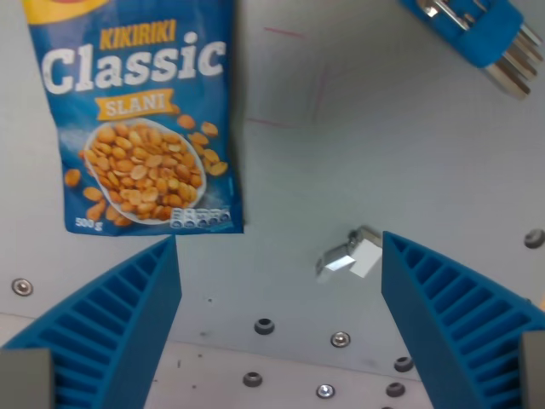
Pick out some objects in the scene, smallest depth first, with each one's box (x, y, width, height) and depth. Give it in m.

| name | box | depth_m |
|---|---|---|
| blue peanut bag | [23, 0, 220, 236] | 0.344 |
| small metal bracket | [316, 226, 66, 57] | 0.417 |

